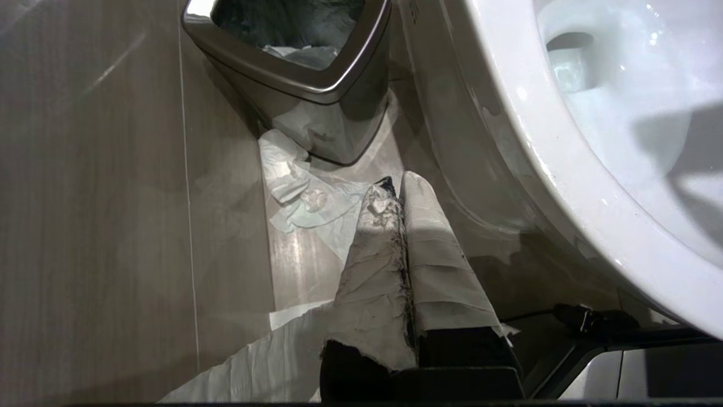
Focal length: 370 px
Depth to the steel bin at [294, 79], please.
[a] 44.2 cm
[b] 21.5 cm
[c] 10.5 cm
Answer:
a
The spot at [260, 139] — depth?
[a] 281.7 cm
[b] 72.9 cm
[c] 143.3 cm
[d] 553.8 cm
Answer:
b
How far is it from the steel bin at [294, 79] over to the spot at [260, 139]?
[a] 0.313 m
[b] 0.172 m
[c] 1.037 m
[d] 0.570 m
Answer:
a
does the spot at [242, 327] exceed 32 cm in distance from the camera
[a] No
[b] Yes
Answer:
b
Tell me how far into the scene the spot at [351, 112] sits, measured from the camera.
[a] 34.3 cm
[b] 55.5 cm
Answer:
b
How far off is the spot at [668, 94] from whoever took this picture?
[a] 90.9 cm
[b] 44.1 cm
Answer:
b
